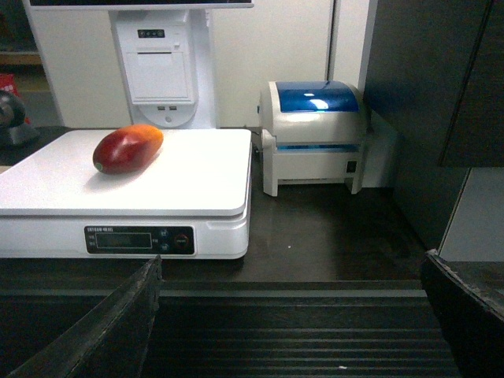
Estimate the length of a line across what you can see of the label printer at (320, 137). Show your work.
Real span ≈ 17.4 cm
Endpoints: (258, 139), (366, 137)
Span in pixels = sqrt((366 - 258)^2 + (139 - 137)^2) = 108 px
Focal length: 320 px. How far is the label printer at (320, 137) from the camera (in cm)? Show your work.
Depth = focal length * real span / span in pixels = 320 * 17.4 / 108 = 51.6 cm
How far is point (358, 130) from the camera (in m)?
0.506
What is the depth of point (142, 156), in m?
0.436
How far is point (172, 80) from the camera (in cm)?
60.4
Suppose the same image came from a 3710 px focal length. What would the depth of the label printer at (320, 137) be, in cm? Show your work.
Depth = focal length * real span / span in pixels = 3710 * 17.4 / 108 = 597.7 cm
